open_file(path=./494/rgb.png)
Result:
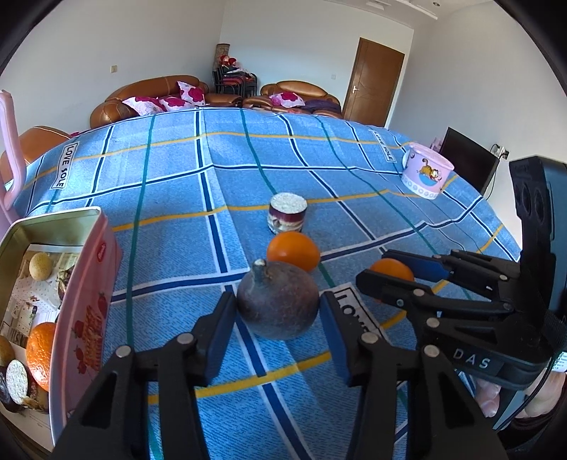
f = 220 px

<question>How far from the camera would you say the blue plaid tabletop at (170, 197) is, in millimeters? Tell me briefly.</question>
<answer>About 216 millimetres from the camera.</answer>
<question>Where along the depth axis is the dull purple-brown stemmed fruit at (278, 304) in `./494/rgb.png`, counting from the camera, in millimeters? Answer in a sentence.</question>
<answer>It's 105 millimetres away.</answer>
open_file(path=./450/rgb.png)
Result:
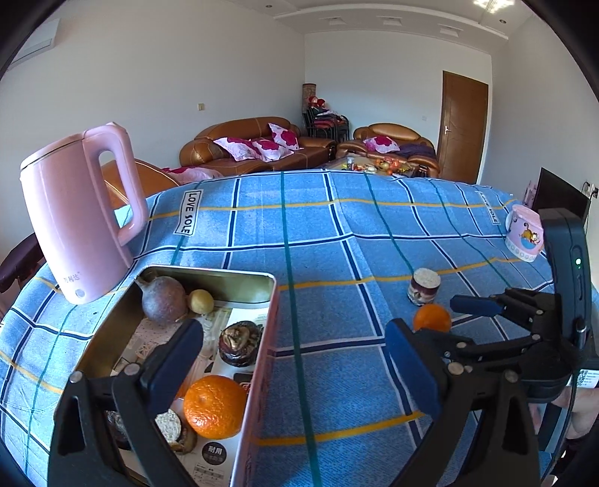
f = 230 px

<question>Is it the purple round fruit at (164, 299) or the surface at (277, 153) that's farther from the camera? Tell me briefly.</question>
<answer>The surface at (277, 153), by depth.</answer>
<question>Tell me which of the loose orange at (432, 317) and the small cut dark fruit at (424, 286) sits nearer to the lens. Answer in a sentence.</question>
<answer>The loose orange is nearer the lens.</answer>
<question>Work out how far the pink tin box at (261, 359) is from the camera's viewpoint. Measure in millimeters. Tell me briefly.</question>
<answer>Maybe 134 millimetres.</answer>
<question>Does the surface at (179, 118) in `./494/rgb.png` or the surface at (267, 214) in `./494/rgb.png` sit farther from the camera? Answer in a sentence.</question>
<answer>That's the surface at (179, 118) in `./494/rgb.png`.</answer>
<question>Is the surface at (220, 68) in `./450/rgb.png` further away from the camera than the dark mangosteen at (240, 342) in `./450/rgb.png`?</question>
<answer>yep</answer>
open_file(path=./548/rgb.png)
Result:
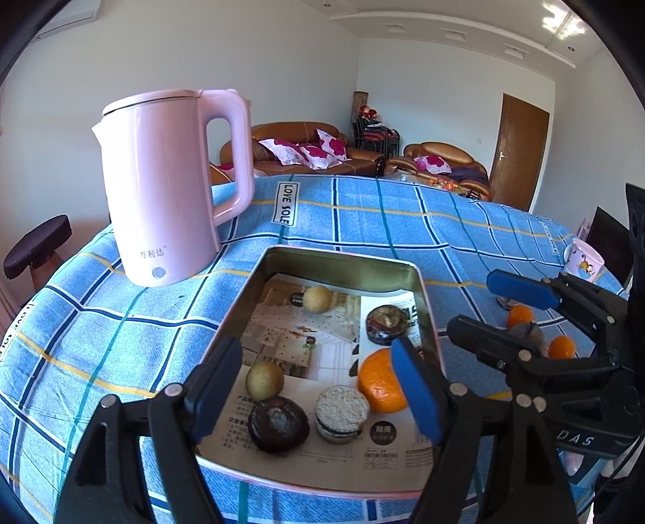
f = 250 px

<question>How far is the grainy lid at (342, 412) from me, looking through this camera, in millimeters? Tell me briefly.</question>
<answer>Estimated at 126 millimetres.</answer>
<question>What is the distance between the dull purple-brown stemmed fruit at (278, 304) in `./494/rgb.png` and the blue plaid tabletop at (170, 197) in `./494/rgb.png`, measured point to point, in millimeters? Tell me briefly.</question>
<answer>Best guess: 181 millimetres.</answer>
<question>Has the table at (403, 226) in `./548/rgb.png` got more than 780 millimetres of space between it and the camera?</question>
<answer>nope</answer>
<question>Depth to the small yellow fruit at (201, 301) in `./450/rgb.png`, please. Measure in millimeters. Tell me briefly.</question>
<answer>Around 206 millimetres.</answer>
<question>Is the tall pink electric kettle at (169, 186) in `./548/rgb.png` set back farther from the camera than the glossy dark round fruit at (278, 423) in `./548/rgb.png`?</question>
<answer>yep</answer>
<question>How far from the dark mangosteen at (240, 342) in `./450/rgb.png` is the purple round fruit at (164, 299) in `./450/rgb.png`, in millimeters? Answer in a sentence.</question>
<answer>I get 84 millimetres.</answer>
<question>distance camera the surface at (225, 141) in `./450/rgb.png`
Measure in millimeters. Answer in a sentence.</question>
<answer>It's roughly 2052 millimetres from the lens.</answer>
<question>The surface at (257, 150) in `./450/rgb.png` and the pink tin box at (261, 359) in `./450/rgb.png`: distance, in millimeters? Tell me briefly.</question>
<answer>Close to 2429 millimetres.</answer>
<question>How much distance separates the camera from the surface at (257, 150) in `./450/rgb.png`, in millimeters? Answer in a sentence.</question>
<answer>It's about 2225 millimetres away.</answer>
